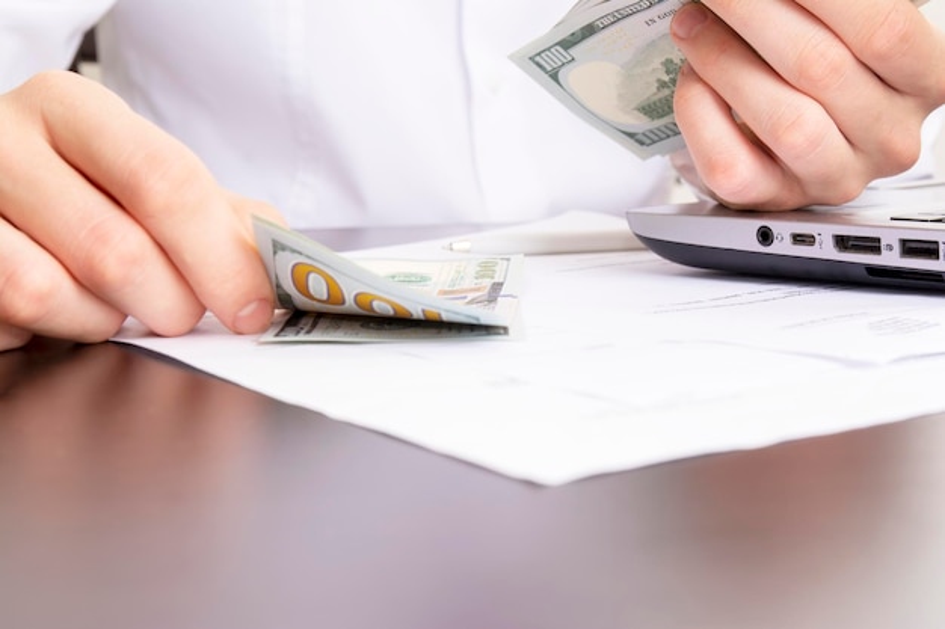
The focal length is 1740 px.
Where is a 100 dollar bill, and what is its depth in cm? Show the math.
Position in the image: (384, 291)
Opposite edges: (272, 282), (517, 303)
Size in pixels = sqrt((517 - 272)^2 + (303 - 282)^2) = 246 px
Physical size ≈ 6.4 cm
Distance from the camera = focal length * physical size / size in pixels = 1740 * 6.4 / 246 = 45.3 cm
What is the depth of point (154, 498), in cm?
32.2
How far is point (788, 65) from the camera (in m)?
0.554
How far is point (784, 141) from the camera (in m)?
0.563
